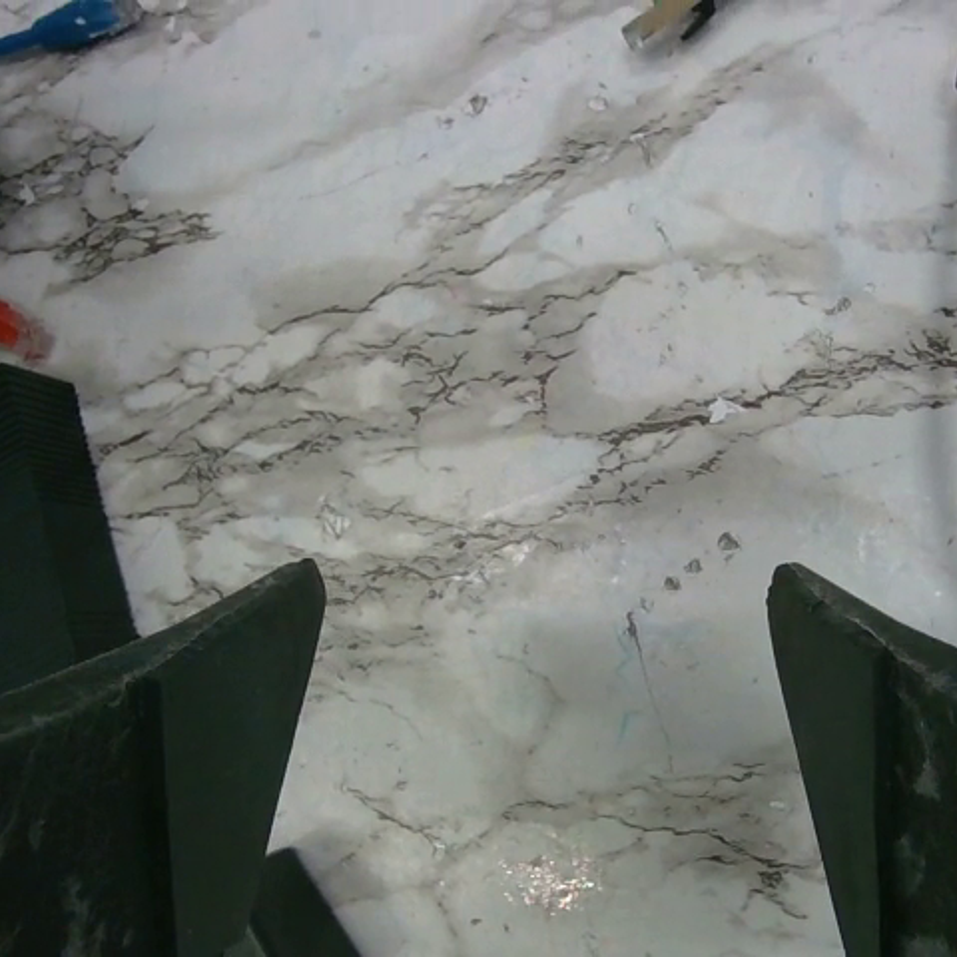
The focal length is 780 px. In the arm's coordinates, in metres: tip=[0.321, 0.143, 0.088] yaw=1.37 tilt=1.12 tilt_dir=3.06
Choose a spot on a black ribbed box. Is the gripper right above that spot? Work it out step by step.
Black ribbed box: at (28, 599)
Going straight down, the gripper lands at: (616, 612)
Error right in the picture: about -0.175 m
Error up in the picture: about 0.007 m
Picture right, in the arm's axes = (cos(yaw), sin(yaw)) = (cos(1.37), sin(1.37)) = (0.199, 0.980)
Picture up, in the arm's axes = (-sin(yaw), cos(yaw)) = (-0.980, 0.199)
Move = error right * picture right + error up * picture up = -0.175 * (0.199, 0.980) + 0.007 * (-0.980, 0.199) = (-0.042, -0.170) m
New position = tip + move = (0.321, 0.143) + (-0.042, -0.170) = (0.279, -0.027) m
Distance to move = sqrt((-0.042)^2 + (-0.170)^2) = 0.175 m
Lined up (within 0.02 m)? 0.175 >= 0.02, so no
